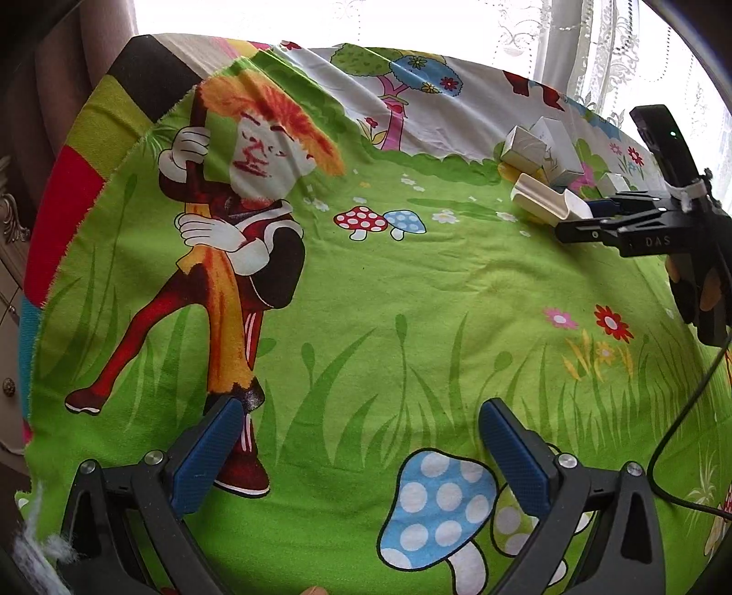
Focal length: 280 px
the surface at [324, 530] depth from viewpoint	8.1 cm.
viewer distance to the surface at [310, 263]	16.6 cm.
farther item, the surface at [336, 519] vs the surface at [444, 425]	The surface at [444, 425].
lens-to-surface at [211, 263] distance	11.9 cm.
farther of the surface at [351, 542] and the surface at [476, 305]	The surface at [476, 305].
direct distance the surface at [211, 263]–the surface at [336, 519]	12.3 cm.
